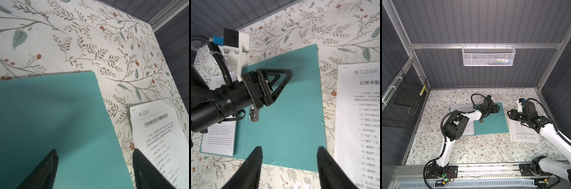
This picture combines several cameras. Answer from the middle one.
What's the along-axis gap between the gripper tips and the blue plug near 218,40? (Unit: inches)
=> ~6.0 in
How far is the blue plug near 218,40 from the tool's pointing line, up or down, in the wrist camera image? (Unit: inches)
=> Up 3.1 in
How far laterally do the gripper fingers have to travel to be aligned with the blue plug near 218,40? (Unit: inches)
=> Left 5.0 in
